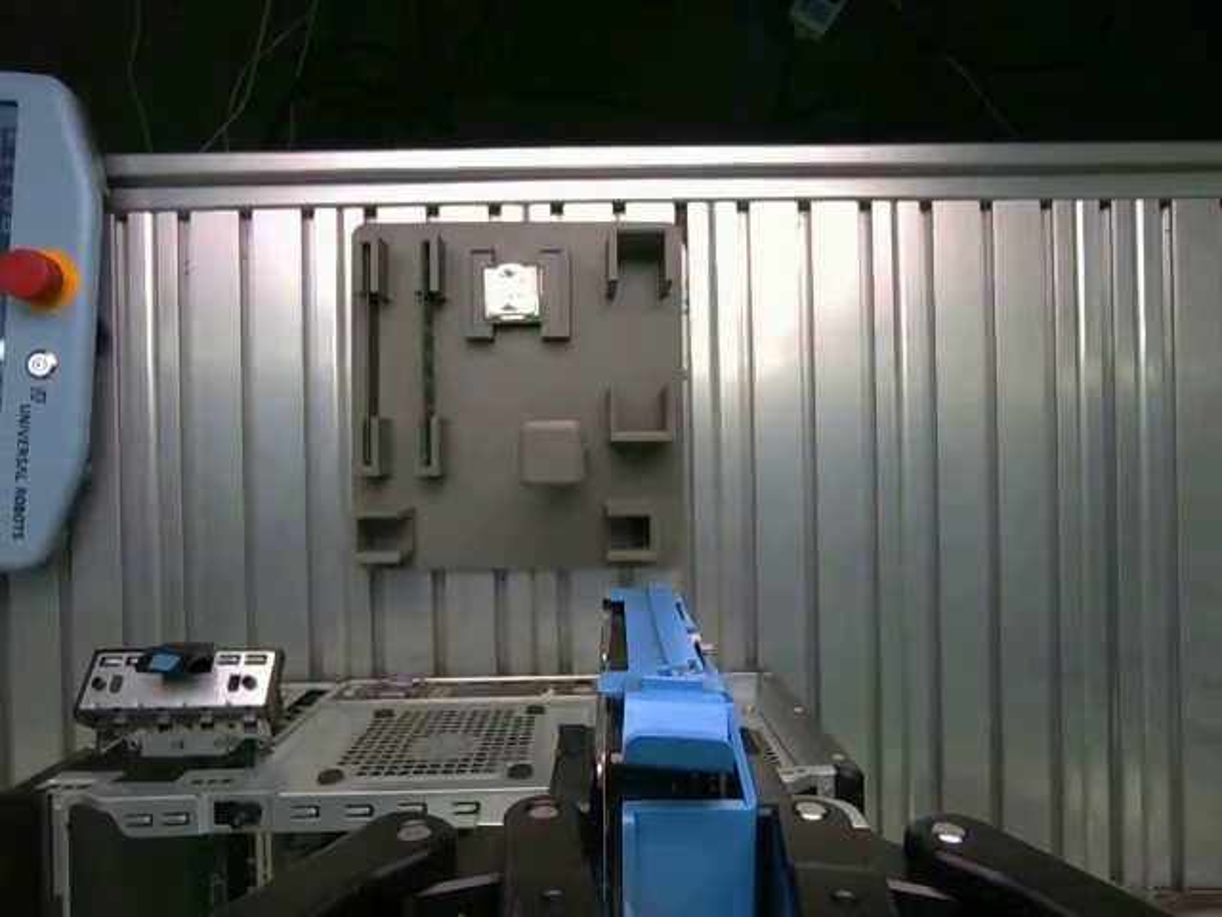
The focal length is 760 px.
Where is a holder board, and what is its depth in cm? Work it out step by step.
Location: (518, 400)
Edges: (517, 224), (517, 570)
Apparent size = 570 - 224 = 346 px
True size: about 21.5 cm
Depth = focal length * true size / apparent size = 760 * 21.5 / 346 = 47.2 cm
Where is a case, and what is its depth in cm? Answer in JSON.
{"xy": [478, 736], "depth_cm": 36.7}
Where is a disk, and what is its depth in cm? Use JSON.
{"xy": [661, 707], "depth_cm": 13.3}
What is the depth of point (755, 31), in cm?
129.2
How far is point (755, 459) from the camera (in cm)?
48.0
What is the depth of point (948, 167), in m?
0.481
